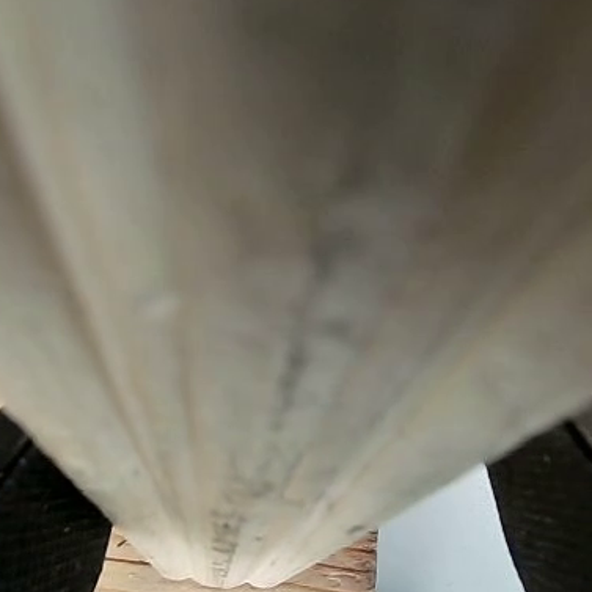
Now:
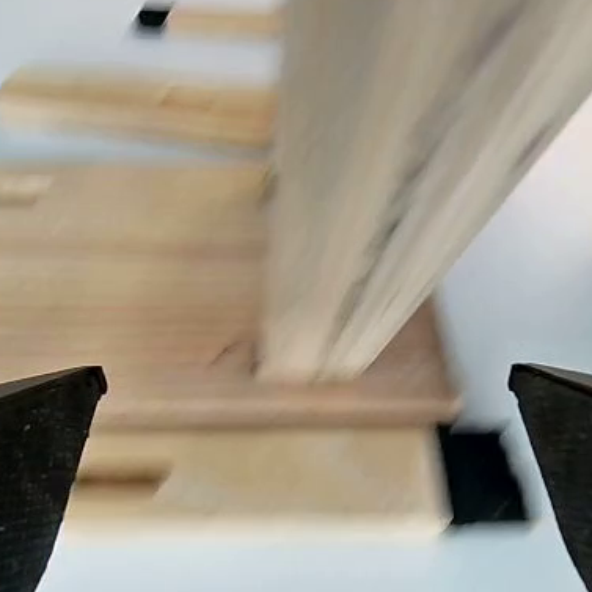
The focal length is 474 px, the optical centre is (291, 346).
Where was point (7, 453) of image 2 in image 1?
on the gripper
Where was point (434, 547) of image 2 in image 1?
out of view
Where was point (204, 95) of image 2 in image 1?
hidden
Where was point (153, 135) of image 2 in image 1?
hidden
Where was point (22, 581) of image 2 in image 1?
on the gripper
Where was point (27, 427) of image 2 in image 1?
on the gripper
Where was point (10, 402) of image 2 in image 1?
on the gripper
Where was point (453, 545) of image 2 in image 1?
out of view
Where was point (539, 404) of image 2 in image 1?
on the gripper
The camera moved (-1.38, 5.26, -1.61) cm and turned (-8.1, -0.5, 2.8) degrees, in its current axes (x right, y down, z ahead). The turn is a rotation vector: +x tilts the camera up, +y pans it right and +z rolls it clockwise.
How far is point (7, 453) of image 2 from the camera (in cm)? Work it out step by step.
In image 1: it moves with the camera, so can't triangulate
Estimated depth ≈ 7.0 cm
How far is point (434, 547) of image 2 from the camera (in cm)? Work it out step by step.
In image 1: out of view, so can't triangulate
Estimated depth ≈ 16.1 cm
